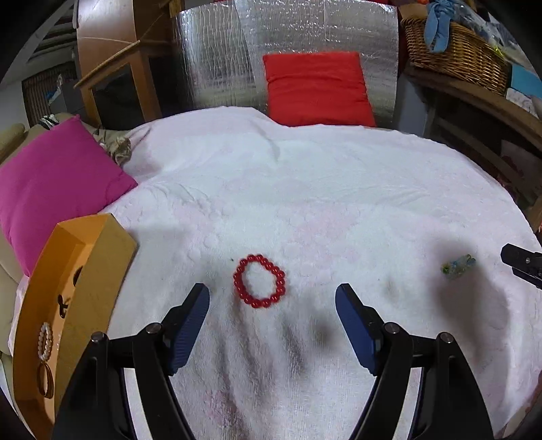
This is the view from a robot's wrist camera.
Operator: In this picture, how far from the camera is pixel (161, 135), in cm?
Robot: Close to 48.1 centimetres.
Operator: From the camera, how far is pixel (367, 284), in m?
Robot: Close to 0.176 metres.
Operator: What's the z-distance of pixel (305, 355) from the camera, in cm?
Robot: Roughly 14.0 centimetres from the viewpoint.
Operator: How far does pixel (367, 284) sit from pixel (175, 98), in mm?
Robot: About 1041 millimetres, straight-line.
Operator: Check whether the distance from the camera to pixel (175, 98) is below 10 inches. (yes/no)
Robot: no
